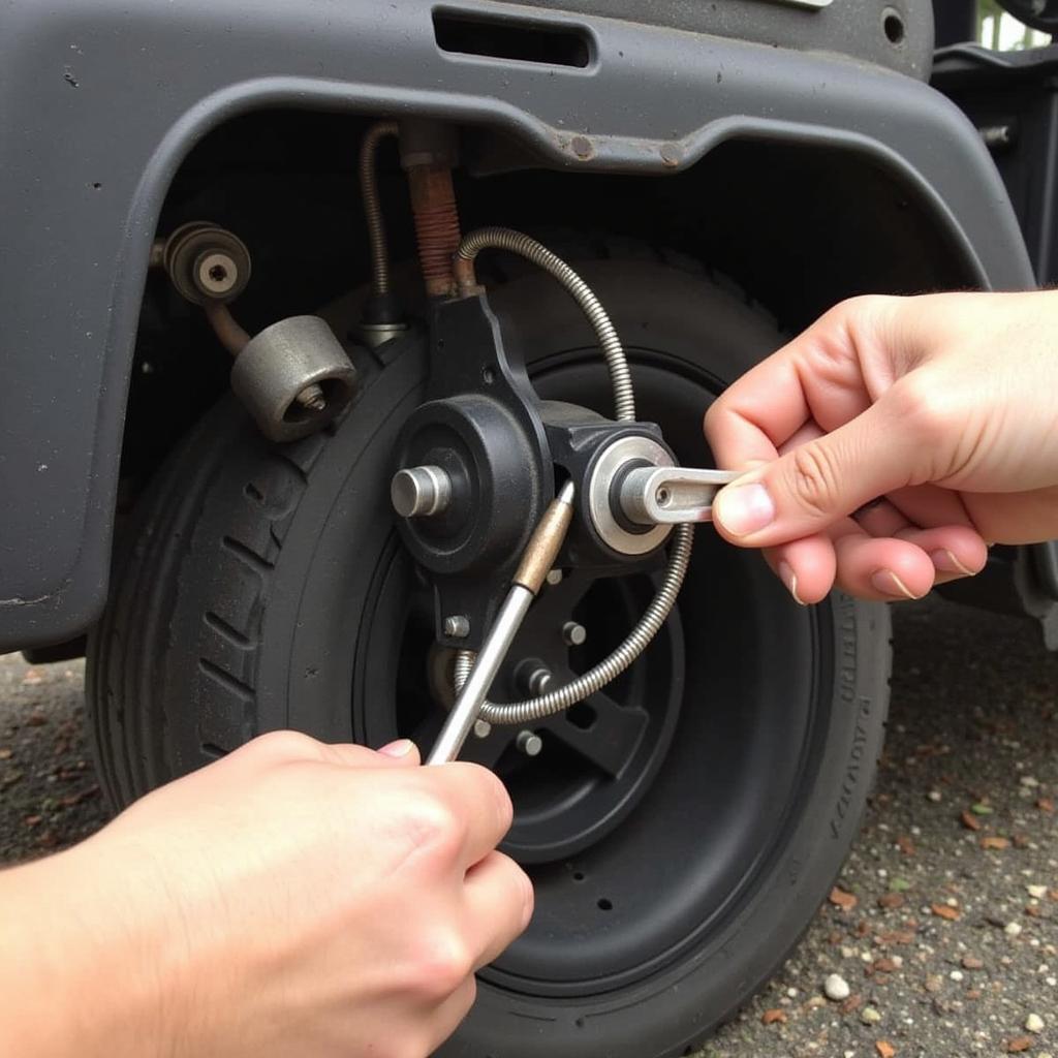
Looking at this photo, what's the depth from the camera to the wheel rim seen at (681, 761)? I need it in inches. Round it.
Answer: around 37 inches
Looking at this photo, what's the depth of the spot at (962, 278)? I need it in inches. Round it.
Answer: around 34 inches
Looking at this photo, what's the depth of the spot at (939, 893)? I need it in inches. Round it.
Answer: around 41 inches
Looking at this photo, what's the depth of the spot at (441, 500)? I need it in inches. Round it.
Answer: around 28 inches
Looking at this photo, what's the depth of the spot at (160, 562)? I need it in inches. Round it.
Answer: around 30 inches
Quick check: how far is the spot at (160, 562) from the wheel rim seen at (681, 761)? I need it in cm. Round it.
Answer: around 34 centimetres
